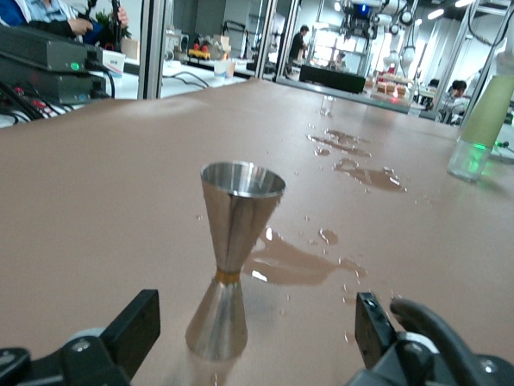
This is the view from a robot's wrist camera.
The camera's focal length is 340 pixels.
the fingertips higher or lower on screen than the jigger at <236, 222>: Lower.
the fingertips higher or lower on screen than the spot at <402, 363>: Higher.
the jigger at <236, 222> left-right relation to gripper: Left.
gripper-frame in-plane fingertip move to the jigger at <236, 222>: 1.2 centimeters left; 4.0 centimeters up.
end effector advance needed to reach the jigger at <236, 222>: 1.5 centimeters.
